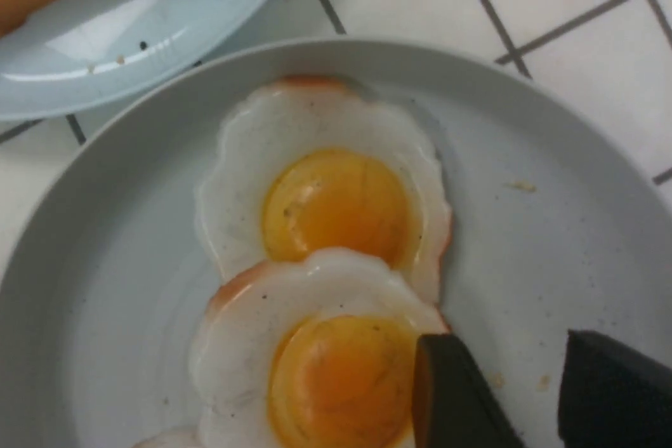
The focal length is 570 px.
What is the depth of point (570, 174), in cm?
15.5
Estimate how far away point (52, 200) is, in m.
0.150
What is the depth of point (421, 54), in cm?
14.6
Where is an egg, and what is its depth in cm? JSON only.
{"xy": [321, 181], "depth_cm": 15.3}
